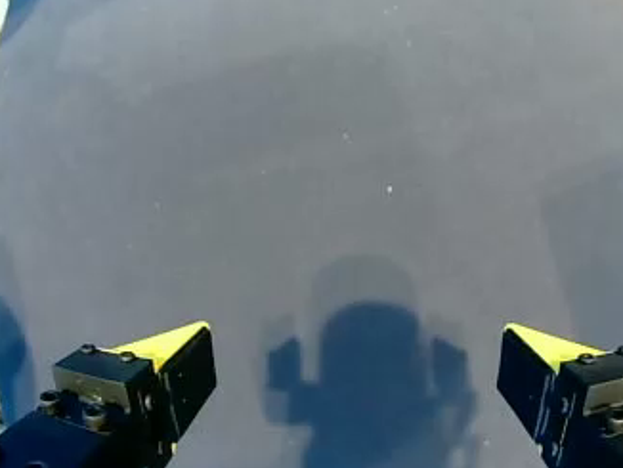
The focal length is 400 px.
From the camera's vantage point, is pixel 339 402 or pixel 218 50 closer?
pixel 339 402

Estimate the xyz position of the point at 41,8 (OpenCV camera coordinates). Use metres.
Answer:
(-0.334, -0.249, 0.343)

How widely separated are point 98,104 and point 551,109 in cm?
37.5

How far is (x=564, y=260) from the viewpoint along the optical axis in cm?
23.9

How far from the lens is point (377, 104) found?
272mm

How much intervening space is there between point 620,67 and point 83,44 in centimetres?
50.4

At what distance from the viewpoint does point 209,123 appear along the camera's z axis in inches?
11.29

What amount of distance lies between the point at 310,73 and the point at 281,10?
0.07 meters

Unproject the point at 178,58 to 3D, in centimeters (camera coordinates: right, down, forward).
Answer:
(-11.5, -14.2, 30.0)

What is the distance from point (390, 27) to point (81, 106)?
0.28m

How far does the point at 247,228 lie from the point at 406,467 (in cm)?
19.6

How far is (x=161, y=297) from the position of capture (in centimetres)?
27.2

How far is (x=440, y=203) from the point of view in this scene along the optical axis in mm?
257

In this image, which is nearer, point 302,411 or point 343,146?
point 302,411

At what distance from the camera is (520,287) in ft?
0.79

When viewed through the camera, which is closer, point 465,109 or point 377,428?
point 377,428

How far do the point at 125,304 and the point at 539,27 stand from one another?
398 millimetres

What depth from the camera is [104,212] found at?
288 mm

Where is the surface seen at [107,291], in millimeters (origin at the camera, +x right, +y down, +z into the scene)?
(-156, 47, 278)

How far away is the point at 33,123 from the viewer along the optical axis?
31.4 cm

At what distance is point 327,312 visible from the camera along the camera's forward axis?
0.842ft
